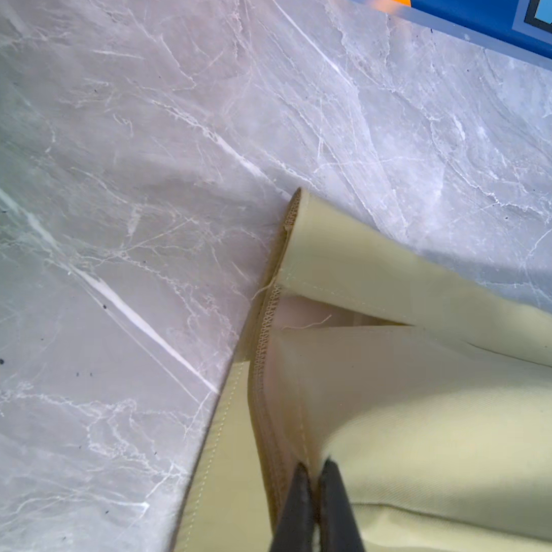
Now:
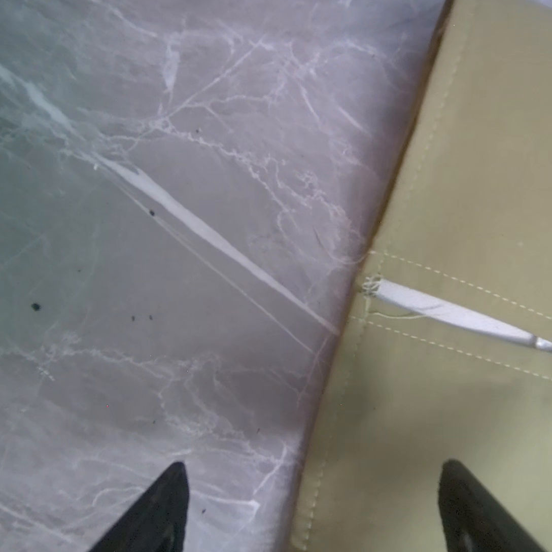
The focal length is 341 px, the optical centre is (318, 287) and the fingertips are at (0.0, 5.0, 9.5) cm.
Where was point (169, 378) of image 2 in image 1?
[97, 416]
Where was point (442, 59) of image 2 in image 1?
[290, 244]
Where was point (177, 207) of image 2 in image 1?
[123, 305]
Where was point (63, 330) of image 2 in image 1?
[20, 379]
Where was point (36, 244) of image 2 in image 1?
[12, 318]
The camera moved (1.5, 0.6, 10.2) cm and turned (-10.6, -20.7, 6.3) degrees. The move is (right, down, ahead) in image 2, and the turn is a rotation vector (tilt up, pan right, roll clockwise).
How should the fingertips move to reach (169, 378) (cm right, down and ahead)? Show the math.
Match in image 1: (97, 416)
Lens distortion: small
Without the rotation = (97, 416) rotated by (10.6, 20.7, -6.3) degrees = (259, 348)
Disparity in x = 259 - 169 = 90 px
Pixels from centre = 259 - 318 = -59 px
Depth = (focal length * move right - pixels from centre * move ahead) / disparity = (341 * 1.5 - (-59) * 10.2) / 90 = (511.5 - (-601.8)) / 90 = 1113.3 / 90 = 12.4 cm
Right of the camera ≈ -5.4 cm
Down from the camera ≈ 3.1 cm
From the fingertips = (right, down, depth) - fingertips = (-5.4, 3.1, 12.4) - (0.0, 5.0, 9.5) = (-5.4, -1.9, 2.9) cm
Is that point where the fingertips would close? no
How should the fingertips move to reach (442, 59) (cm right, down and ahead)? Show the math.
Match in image 1: (290, 244)
Lens distortion: small
Without the rotation = (290, 244) rotated by (10.6, 20.7, -6.3) degrees = (409, 171)
Disparity in y = 171 - 59 = 112 px
Pixels from centre = 171 - 287 = -116 px
Depth = (focal length * move down - pixels from centre * move ahead) / disparity = (341 * 0.6 - (-116) * 10.2) / 112 = (204.6 - (-1183.2)) / 112 = 1387.8 / 112 = 12.4 cm
Right of the camera ≈ 4.5 cm
Down from the camera ≈ -7.8 cm
From the fingertips = (right, down, depth) - fingertips = (4.5, -7.8, 12.4) - (0.0, 5.0, 9.5) = (4.5, -12.8, 2.9) cm
Is that point where the fingertips would close? no
